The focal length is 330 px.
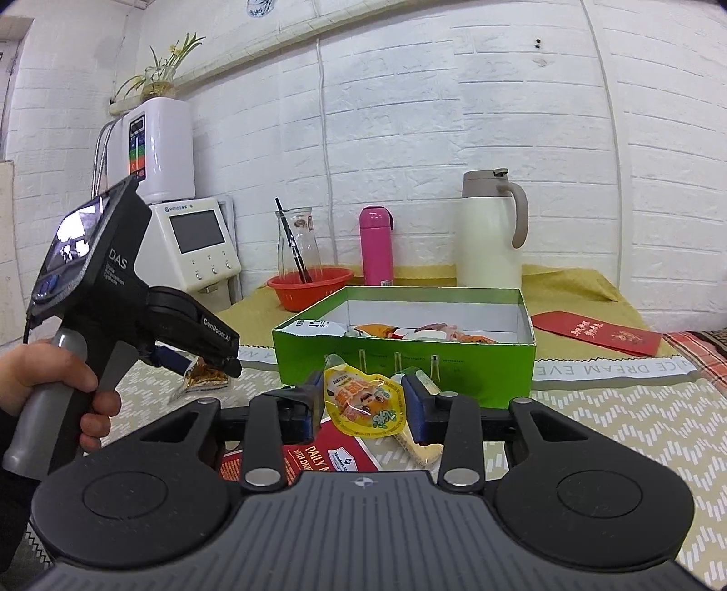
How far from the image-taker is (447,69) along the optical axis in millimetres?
617

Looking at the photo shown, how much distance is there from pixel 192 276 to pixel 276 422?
75.2 centimetres

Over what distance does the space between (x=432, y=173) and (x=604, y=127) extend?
423mm

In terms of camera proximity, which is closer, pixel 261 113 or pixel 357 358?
pixel 357 358

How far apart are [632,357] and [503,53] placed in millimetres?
659

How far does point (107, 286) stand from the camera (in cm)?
14.2

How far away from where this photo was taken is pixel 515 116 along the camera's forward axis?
602mm

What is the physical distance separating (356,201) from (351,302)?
306 millimetres

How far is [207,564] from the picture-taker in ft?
0.107

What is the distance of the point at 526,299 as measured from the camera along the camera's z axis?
2.090 ft

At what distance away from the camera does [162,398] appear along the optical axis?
36.0 cm

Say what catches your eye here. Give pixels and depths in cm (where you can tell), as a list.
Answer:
- green box (405, 364): 32.4 cm
- red packet (332, 455): 23.5 cm
- red envelope (598, 337): 41.6 cm
- wafer (420, 448)
- yellow snack pouch (366, 400): 12.7 cm

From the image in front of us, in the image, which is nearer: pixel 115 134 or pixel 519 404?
pixel 519 404

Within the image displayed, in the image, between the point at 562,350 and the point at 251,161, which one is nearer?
the point at 562,350

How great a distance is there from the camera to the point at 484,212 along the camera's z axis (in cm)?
57.7

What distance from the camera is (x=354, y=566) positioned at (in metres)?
0.036

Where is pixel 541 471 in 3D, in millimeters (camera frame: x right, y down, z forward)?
(34, 34, 53)

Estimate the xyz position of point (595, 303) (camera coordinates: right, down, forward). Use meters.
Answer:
(0.468, 0.016, 0.575)
